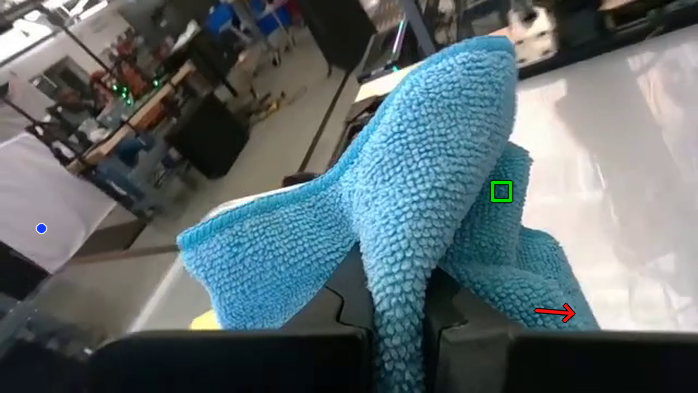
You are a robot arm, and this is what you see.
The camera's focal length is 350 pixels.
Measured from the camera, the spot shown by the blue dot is 343.7 cm away.
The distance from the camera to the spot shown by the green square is 10.3 cm.
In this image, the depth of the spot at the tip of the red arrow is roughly 9.0 cm.
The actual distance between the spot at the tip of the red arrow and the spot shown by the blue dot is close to 456.9 cm.
